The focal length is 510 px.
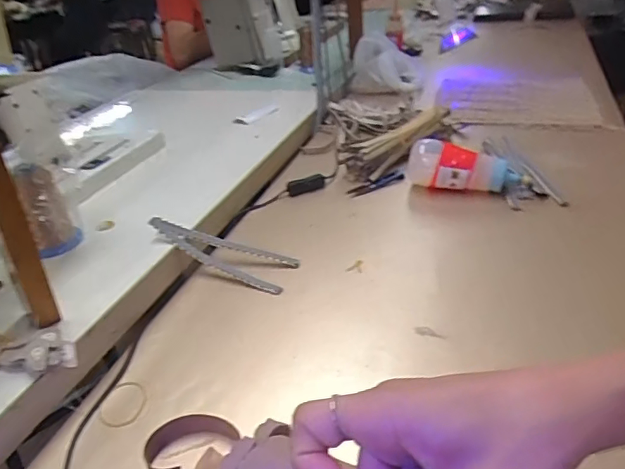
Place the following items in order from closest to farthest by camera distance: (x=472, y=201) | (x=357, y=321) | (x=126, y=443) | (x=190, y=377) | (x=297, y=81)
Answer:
(x=126, y=443) → (x=190, y=377) → (x=357, y=321) → (x=472, y=201) → (x=297, y=81)

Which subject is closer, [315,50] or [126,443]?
[126,443]

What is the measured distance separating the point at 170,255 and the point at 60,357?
0.187 metres

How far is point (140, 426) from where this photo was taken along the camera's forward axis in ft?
1.388

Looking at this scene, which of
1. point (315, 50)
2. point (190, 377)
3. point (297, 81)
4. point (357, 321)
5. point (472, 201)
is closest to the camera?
point (190, 377)

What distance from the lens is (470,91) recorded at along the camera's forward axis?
1.094 meters

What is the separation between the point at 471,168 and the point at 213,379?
0.443 metres

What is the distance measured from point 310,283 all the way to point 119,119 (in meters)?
0.897

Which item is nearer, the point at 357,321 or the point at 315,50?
the point at 357,321

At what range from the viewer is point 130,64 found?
1387 millimetres

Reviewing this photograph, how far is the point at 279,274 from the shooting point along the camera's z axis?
595mm

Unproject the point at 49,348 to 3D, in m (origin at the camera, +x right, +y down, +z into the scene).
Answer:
(-0.235, 0.102, 0.438)

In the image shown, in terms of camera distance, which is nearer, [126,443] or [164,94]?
[126,443]

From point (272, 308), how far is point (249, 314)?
2.7 cm

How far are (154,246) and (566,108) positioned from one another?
0.786m

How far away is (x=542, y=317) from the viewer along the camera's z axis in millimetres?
526

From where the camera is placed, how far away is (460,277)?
574 mm

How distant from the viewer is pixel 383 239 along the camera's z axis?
2.090 ft

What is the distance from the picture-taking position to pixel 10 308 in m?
0.516

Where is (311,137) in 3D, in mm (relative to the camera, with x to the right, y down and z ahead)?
(-2, -183, 955)

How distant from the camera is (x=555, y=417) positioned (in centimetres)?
20.3

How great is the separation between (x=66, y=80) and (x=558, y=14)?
4.780 feet

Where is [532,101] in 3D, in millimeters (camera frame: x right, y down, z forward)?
(430, -261, 1031)
